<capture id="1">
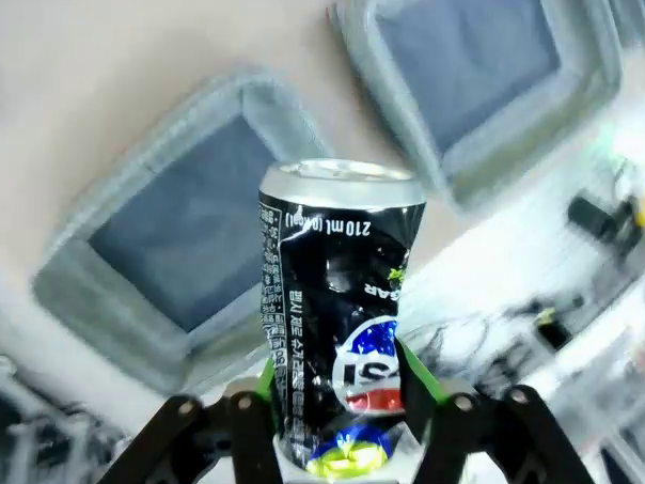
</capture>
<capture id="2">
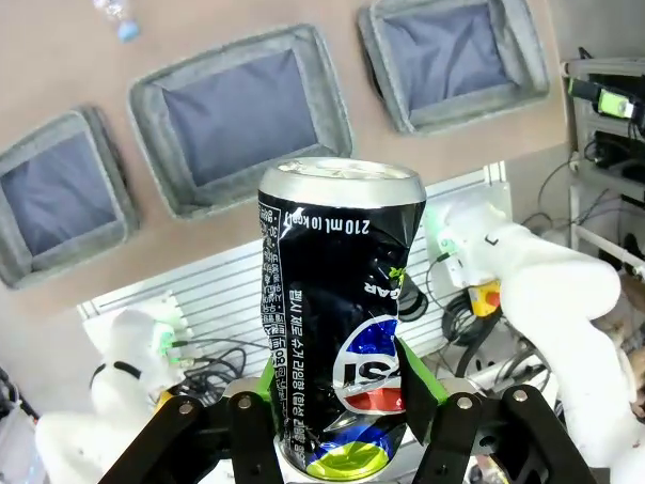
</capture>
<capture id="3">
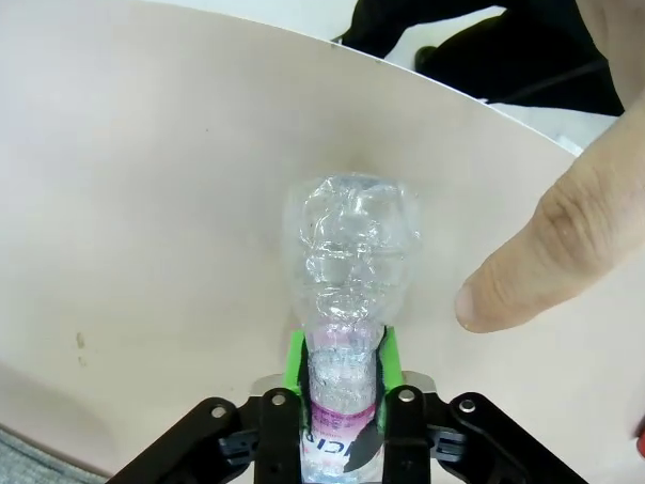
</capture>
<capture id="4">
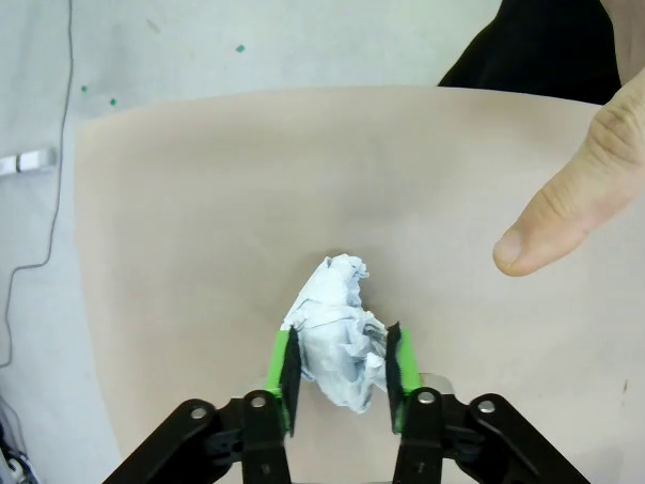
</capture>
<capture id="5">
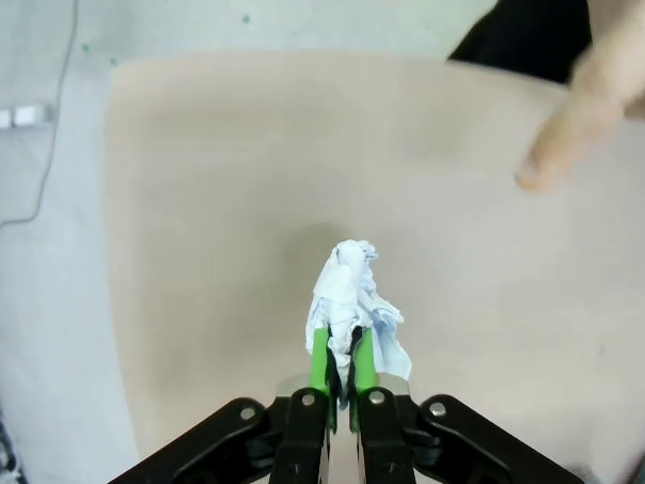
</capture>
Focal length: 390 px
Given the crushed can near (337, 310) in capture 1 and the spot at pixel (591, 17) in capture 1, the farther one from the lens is the spot at pixel (591, 17) in capture 1.
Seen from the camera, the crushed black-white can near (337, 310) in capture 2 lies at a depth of 11 cm.
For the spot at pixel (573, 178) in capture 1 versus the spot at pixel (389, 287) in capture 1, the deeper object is the spot at pixel (573, 178) in capture 1.
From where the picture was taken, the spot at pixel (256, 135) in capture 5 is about 18 cm away.
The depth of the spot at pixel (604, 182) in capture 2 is 149 cm.
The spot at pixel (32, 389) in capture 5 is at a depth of 114 cm.
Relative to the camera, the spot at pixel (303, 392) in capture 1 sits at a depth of 11 cm.
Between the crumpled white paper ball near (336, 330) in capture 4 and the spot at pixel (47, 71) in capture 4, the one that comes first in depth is the crumpled white paper ball near (336, 330) in capture 4.
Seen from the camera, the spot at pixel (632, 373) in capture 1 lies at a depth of 90 cm.
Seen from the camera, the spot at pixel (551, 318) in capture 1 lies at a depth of 83 cm.
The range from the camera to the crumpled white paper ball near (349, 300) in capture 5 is 14 cm.
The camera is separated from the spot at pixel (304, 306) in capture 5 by 20 cm.
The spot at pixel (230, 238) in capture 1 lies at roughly 39 cm from the camera.
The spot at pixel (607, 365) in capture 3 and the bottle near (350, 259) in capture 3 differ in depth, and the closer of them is the bottle near (350, 259) in capture 3.
